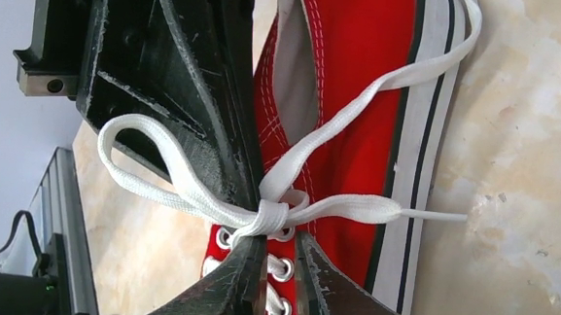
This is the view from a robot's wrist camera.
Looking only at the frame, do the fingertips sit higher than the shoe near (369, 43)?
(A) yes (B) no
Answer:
B
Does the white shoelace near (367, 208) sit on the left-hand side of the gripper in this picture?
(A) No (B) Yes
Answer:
A
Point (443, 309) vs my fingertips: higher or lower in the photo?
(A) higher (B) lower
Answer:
B
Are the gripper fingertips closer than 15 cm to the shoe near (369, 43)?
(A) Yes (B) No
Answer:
A
